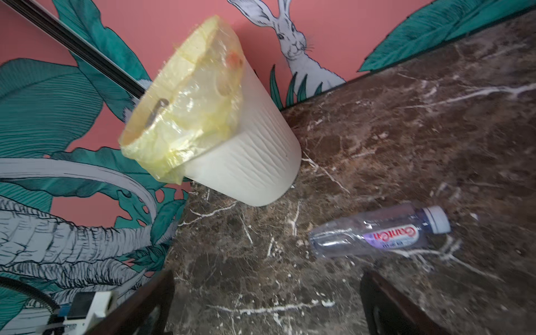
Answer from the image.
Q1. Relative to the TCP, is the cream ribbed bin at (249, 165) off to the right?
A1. no

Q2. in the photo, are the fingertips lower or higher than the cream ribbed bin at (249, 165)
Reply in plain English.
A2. In the photo, the fingertips appear lower than the cream ribbed bin at (249, 165).

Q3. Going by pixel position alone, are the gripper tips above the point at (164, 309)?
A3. Yes.

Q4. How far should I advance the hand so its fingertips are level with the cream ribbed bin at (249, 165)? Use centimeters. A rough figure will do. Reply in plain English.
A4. Looks like 25 centimetres.

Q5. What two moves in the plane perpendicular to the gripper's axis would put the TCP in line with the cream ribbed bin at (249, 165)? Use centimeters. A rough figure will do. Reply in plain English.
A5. Move 3 centimetres to the left and 6 centimetres down.

